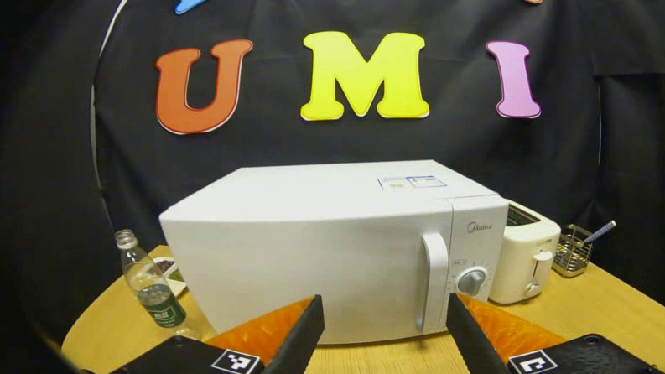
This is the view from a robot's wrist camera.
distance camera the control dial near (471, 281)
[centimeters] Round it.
around 26 cm
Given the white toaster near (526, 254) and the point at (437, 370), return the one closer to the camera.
the point at (437, 370)
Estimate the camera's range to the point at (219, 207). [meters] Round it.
around 0.28 m
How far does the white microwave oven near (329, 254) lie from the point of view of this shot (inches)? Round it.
around 10 in
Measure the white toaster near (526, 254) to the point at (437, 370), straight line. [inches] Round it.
around 9 in
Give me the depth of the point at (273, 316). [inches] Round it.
around 5 in
